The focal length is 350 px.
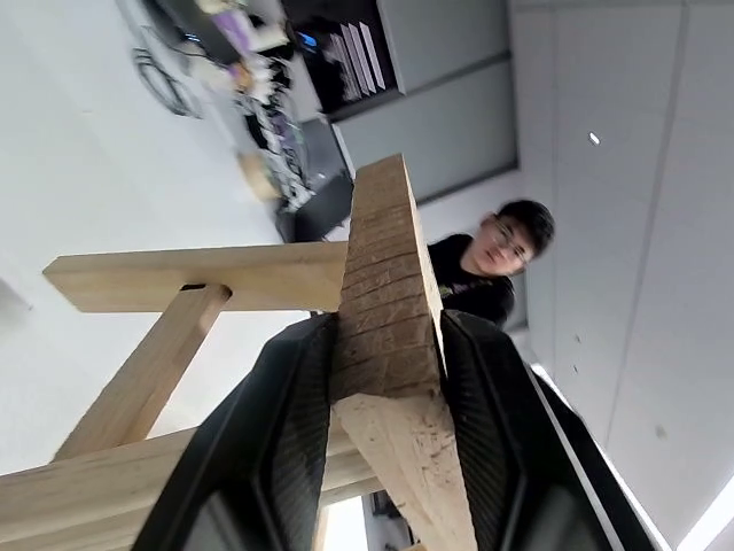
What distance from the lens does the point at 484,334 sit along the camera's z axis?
75mm

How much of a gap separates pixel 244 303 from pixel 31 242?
191 millimetres

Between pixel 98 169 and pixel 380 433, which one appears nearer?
pixel 380 433

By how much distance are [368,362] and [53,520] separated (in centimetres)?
9.7

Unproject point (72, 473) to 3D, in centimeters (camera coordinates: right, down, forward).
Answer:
(-8.9, 5.1, 10.0)

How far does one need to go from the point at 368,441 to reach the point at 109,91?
525 millimetres

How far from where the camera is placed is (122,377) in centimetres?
14.2

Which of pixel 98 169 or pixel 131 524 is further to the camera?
pixel 98 169

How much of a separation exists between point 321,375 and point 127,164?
0.440 m

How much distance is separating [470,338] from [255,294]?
135mm

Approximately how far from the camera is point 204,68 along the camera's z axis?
740 millimetres

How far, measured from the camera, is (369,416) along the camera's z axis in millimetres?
84

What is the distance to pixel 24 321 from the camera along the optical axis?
222mm

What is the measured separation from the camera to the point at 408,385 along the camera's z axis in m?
0.081

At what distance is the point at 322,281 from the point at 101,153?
1.136 feet

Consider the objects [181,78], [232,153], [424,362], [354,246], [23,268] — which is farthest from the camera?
[232,153]

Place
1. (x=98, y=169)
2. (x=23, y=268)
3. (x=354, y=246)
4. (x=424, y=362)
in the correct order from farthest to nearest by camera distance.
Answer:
(x=98, y=169) > (x=23, y=268) > (x=354, y=246) > (x=424, y=362)

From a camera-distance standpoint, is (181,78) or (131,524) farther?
(181,78)

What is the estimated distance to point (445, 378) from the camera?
0.085 meters

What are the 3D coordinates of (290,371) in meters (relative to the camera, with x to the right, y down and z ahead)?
(-0.017, 0.014, 0.067)

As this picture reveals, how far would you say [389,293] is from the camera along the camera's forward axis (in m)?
0.107

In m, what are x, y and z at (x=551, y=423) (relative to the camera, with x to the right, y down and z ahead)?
(0.028, 0.020, 0.057)

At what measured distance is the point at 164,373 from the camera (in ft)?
0.463
